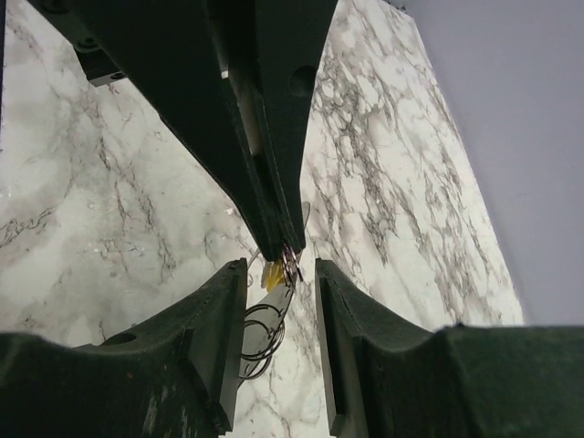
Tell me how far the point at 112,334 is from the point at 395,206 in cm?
38.2

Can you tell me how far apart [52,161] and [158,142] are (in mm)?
87

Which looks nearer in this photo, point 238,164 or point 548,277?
point 238,164

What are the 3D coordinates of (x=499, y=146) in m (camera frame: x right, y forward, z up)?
(0.381, 0.660, 0.140)

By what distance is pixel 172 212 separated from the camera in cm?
31.2

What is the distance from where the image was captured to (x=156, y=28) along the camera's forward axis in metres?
0.065

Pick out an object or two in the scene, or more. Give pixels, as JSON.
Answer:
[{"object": "keyring", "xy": [292, 260]}]

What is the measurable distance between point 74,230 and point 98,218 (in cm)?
1.9

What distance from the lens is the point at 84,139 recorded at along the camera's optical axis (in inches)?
11.45

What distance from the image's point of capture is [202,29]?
0.226 ft

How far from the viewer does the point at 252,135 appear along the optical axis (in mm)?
107

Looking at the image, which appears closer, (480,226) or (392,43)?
(480,226)

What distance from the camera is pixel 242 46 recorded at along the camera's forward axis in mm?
82

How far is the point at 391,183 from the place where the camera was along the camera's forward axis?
1.697 ft

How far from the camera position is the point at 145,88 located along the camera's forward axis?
7.6 cm

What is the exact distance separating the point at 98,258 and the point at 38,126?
11.4 centimetres

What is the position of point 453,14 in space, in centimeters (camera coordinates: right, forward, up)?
(32.9, 73.1, 42.9)

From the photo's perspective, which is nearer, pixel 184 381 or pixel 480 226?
pixel 184 381
